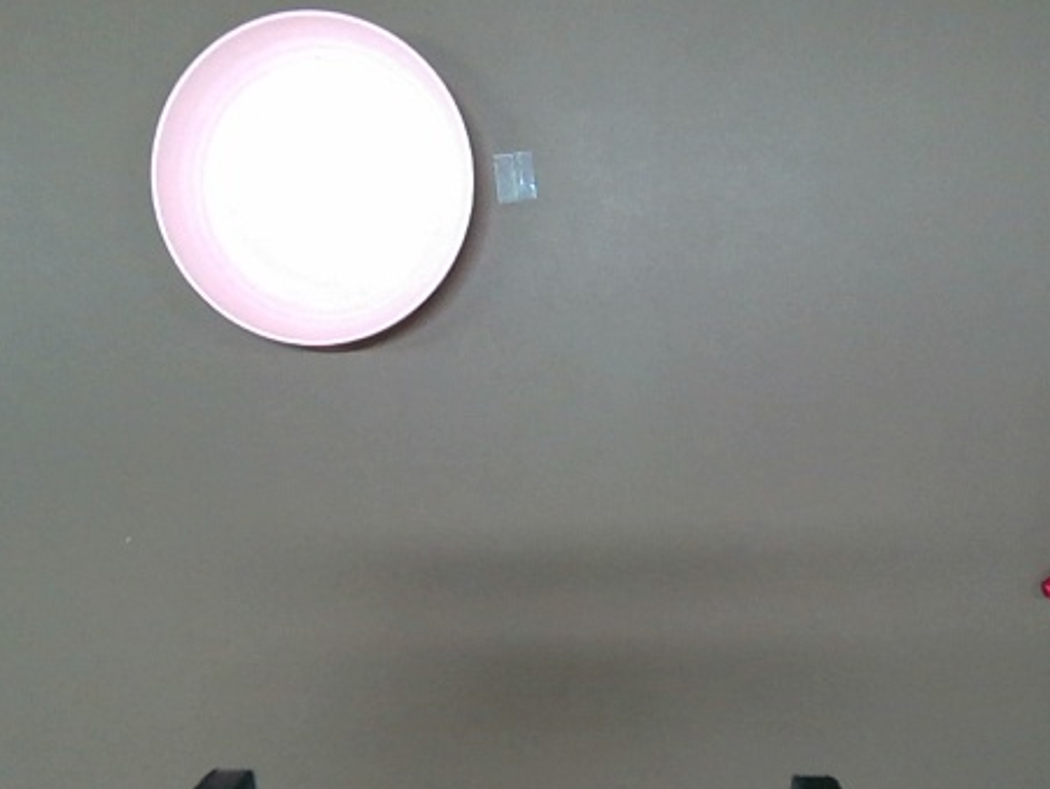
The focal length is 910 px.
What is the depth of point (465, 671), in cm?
60.0
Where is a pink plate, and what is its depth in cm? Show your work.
Pixel: (309, 155)
Endpoints: (312, 12), (312, 344)
Span in the image = 344 - 12 = 332 px
True span ≈ 19.7 cm
Depth = focal length × true span / span in the image = 910 × 19.7 / 332 = 54.0 cm
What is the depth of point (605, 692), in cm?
59.8
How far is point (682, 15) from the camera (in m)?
0.550
